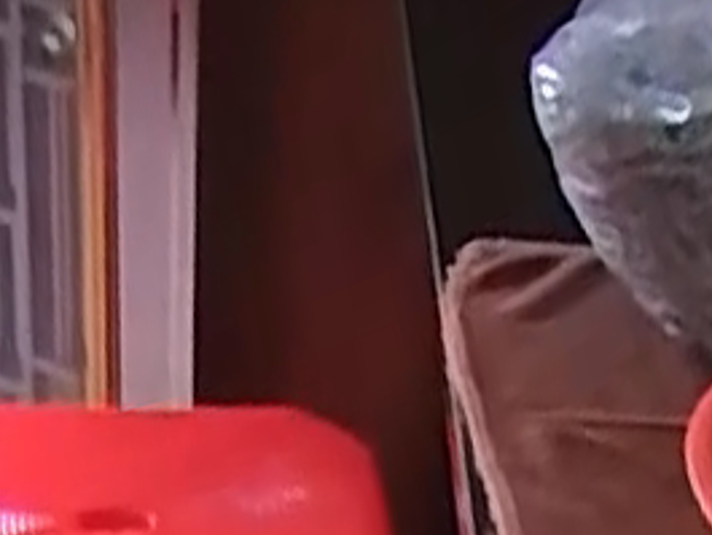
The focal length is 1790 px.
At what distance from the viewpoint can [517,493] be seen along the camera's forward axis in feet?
1.748

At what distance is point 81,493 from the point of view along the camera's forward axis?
1.039 metres

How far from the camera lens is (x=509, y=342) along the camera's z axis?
62.5 centimetres

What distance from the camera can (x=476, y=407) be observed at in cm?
58.1

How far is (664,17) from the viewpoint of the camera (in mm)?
586

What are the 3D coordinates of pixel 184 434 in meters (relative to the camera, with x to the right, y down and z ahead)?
(-0.104, 0.100, 1.074)

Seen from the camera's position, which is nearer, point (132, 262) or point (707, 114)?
point (707, 114)

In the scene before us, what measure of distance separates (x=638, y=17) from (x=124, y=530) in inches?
21.49

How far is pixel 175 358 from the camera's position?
1.732m

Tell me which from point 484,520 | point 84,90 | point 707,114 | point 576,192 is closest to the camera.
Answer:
point 484,520

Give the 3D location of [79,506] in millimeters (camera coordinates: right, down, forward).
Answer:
(-162, 140, 1039)

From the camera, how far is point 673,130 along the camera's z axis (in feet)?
1.880

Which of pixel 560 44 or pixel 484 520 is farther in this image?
pixel 560 44

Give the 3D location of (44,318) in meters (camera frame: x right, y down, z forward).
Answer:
(-0.323, 0.053, 1.843)

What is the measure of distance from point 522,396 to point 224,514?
17.95 inches

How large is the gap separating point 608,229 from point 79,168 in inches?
44.13

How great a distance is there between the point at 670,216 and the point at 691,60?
5.0 centimetres

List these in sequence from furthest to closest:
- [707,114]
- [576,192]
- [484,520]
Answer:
[576,192]
[707,114]
[484,520]

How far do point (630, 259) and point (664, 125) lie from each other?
7.0cm

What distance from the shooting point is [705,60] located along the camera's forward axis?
0.591 metres

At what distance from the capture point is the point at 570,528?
0.511 metres

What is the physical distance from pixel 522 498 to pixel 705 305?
11.8 centimetres

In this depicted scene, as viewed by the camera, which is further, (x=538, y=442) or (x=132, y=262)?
(x=132, y=262)
